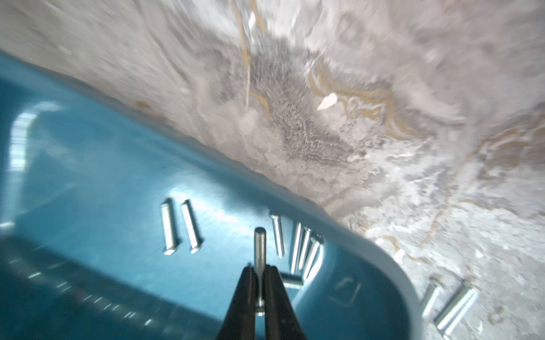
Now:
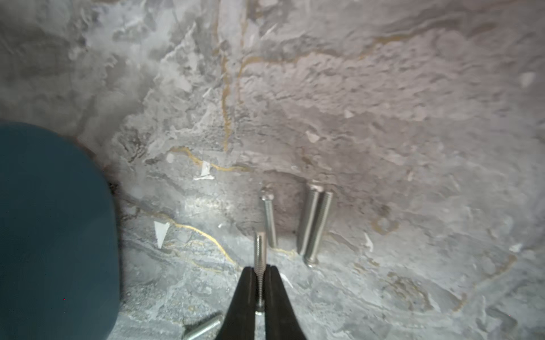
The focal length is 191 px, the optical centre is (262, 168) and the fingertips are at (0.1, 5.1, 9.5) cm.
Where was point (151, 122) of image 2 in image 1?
[379, 215]
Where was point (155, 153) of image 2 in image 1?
[370, 235]
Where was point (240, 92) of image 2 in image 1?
[448, 215]
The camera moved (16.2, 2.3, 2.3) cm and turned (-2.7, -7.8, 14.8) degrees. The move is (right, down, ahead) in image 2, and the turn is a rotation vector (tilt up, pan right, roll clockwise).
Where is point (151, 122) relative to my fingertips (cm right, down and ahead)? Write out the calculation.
Same point in image 1: (379, 215)
Lens distortion: small
Corrected for the turn = (379, 215) rotated by (2.7, 7.8, -14.8) degrees = (425, 172)
Disparity in x = 425 - 151 = 274 px
Pixels from centre = 425 - 262 = 163 px
Depth = (focal length × move right - pixels from centre × move ahead) / disparity = (191 × 16.2 - 163 × 2.3) / 274 = (3094.2 - 374.9) / 274 = 2719.3 / 274 = 9.9 cm
Right of the camera ≈ -5.8 cm
Down from the camera ≈ -2.2 cm
From the fingertips = (right, down, depth) - fingertips = (-5.8, -2.2, 9.9) - (0.1, 5.1, 9.5) = (-5.9, -7.3, 0.4) cm
Would closing now pinch that exact spot? no
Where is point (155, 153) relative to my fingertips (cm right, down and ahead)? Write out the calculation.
Same point in image 1: (370, 235)
Lens distortion: small
Corrected for the turn = (370, 235) rotated by (2.7, 7.8, -14.8) degrees = (420, 196)
Disparity in x = 420 - 155 = 265 px
Pixels from centre = 420 - 262 = 158 px
Depth = (focal length × move right - pixels from centre × move ahead) / disparity = (191 × 16.2 - 158 × 2.3) / 265 = (3094.2 - 363.4) / 265 = 2730.8 / 265 = 10.3 cm
Right of the camera = (x - centre x) × depth / focal length = (155 - 262) × 10.3 / 191 = -5.8 cm
Down from the camera = (y - centre y) × depth / focal length = (153 - 168) × 10.3 / 191 = -0.8 cm
From the fingertips = (right, down, depth) - fingertips = (-5.8, -0.8, 10.3) - (0.1, 5.1, 9.5) = (-5.9, -5.9, 0.8) cm
Would closing now pinch that exact spot? no
